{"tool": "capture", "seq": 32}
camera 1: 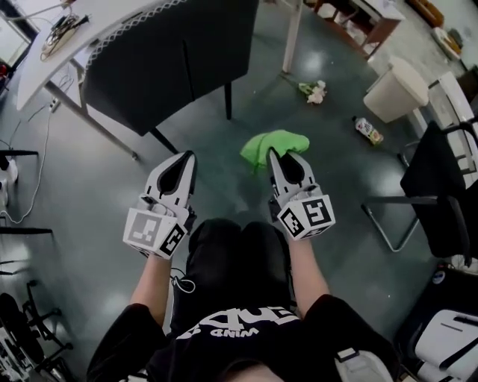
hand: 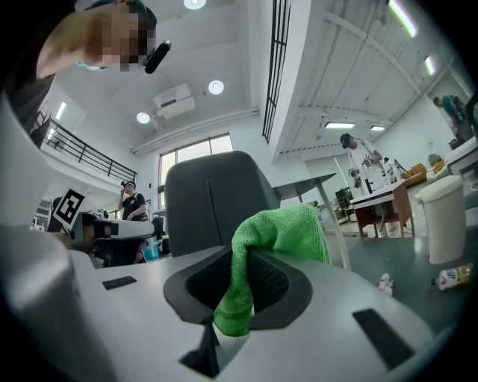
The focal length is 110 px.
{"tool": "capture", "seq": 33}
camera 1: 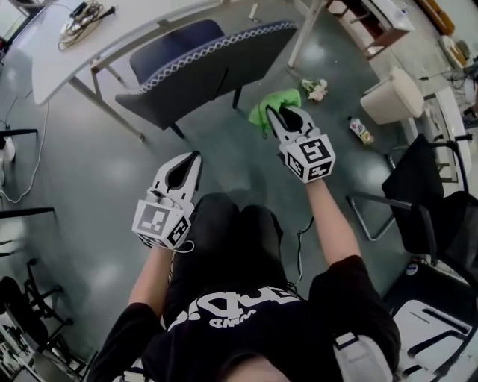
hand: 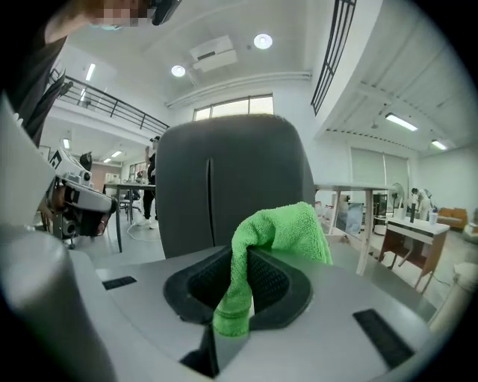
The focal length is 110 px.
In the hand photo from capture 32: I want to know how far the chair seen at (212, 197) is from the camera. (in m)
0.34 m.

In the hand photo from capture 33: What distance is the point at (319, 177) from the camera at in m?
2.85 m.

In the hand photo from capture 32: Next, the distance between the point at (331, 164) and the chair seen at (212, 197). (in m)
5.09 m.

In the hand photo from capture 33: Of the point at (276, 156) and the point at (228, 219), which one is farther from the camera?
The point at (228, 219).

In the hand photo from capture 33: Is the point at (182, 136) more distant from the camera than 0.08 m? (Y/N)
Y.

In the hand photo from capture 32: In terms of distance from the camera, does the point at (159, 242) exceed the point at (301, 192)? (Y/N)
Y.

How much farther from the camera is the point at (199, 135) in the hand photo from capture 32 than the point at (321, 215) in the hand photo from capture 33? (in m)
2.20 m.

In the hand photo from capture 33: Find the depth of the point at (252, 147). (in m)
0.18 m.

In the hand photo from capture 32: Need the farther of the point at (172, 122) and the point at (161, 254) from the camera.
The point at (172, 122).

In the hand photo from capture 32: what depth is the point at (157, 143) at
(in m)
4.23 m.

